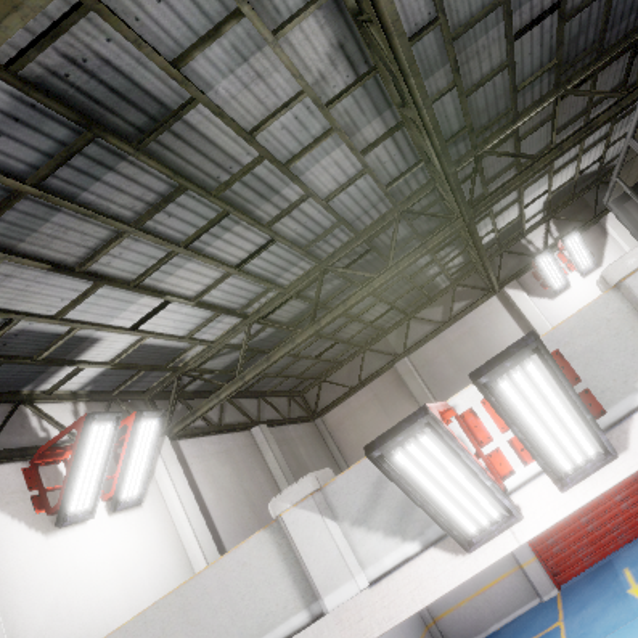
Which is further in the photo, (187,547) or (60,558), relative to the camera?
(187,547)

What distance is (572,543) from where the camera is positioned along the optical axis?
1464cm

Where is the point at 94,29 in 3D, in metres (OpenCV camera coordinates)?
(-1.87, -2.47, 4.46)

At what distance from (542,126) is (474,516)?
28.1 feet

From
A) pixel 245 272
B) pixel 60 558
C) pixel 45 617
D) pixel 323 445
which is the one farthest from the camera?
pixel 323 445

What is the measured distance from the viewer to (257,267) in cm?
942

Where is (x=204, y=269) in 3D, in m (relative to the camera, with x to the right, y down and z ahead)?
(-1.78, -0.85, 8.61)

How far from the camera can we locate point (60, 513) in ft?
26.8

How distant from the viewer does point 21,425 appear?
8.89m

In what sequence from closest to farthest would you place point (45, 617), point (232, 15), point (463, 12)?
point (232, 15) → point (463, 12) → point (45, 617)

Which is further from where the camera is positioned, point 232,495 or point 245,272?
point 232,495

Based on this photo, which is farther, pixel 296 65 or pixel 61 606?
pixel 61 606

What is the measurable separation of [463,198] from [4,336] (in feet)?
23.0

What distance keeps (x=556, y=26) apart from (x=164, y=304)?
7.74 m

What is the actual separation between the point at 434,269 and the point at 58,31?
11.8m

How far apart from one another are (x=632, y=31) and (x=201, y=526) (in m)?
12.3

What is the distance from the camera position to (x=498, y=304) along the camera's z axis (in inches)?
638

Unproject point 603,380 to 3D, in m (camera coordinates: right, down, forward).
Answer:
(2.64, 0.56, 4.50)

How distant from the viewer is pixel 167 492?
1030 centimetres

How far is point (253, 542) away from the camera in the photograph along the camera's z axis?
5.76 metres

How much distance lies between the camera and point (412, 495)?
4.27m

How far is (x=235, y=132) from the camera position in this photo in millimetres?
6142

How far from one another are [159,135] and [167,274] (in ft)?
9.24
